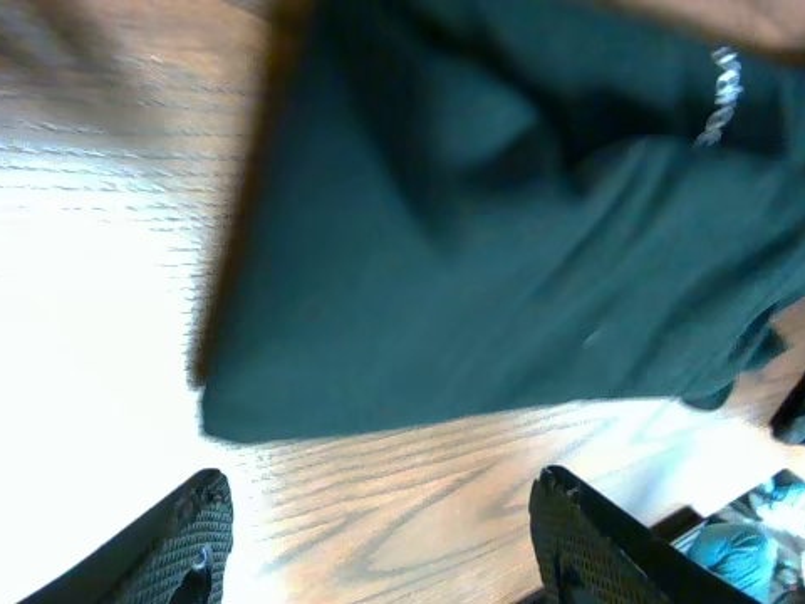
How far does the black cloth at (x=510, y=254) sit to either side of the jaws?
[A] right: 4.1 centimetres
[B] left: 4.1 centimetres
[A] right: 4.1 centimetres
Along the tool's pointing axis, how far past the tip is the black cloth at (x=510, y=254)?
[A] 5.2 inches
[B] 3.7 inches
[B] 3.7 inches
